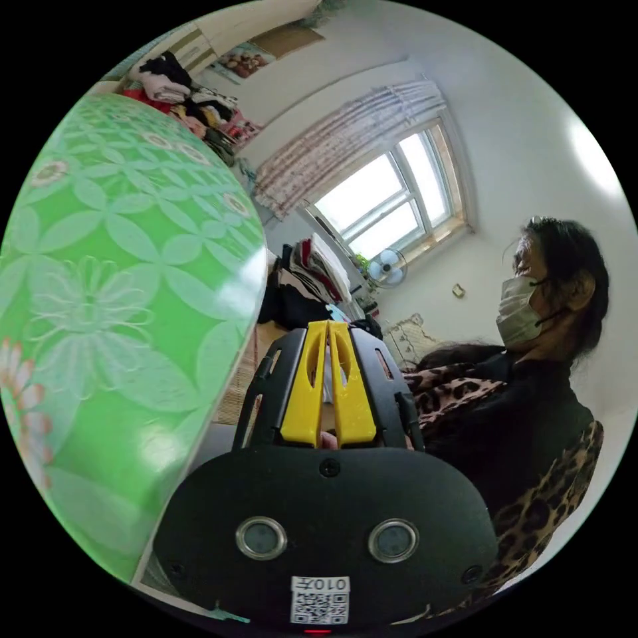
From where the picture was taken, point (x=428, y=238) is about 248 cm away.
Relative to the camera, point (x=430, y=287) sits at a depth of 233 cm.
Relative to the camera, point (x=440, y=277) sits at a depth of 228 cm.
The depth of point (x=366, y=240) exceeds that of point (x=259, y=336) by 186 cm.
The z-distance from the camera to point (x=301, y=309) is 87 cm.
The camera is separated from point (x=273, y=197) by 146 cm.
